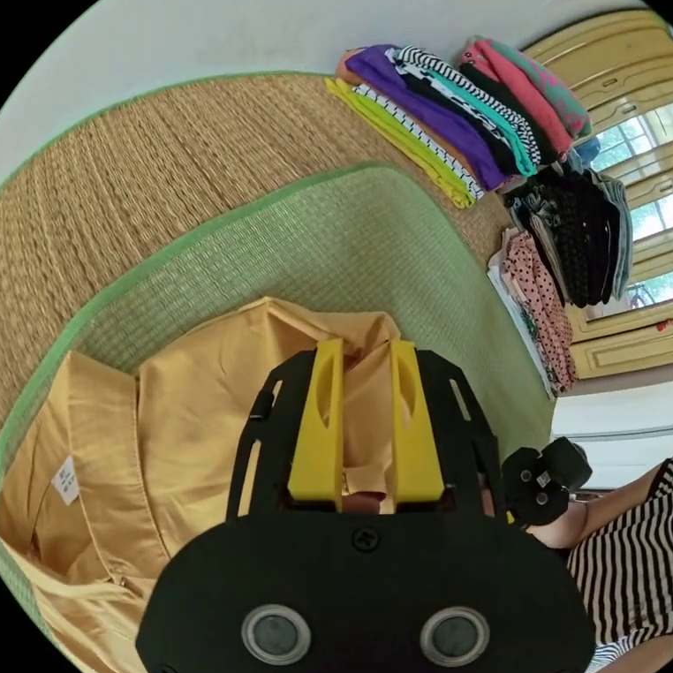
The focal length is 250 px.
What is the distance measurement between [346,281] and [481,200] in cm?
50.8

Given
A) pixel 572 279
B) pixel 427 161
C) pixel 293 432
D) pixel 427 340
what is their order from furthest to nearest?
pixel 572 279 → pixel 427 161 → pixel 427 340 → pixel 293 432

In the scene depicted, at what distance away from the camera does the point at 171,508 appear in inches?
5.28

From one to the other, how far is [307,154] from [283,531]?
36.7cm

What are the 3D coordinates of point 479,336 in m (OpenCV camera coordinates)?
(0.227, -0.003, 0.355)

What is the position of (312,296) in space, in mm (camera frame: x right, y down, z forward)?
(-23, -38, 235)

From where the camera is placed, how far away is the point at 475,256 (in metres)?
0.41

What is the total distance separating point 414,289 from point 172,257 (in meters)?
0.27

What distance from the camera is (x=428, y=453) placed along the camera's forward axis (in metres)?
0.07

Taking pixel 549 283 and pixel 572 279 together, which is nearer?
pixel 549 283

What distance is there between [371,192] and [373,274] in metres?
0.13

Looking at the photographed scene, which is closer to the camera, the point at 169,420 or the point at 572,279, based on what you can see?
the point at 169,420

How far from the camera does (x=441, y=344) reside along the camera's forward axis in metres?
0.31

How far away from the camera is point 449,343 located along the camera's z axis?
31.7 centimetres

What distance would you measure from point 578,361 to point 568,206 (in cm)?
115.4

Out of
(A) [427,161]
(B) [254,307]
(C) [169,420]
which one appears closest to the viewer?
(C) [169,420]

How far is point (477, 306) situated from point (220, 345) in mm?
377

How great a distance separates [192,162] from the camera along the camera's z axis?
0.20 meters

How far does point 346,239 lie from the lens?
269 mm

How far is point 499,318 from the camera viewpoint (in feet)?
1.30

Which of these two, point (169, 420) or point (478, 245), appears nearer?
point (169, 420)

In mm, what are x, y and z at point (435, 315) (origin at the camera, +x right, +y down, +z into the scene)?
(132, -29, 314)

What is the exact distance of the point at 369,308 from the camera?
26.4 centimetres
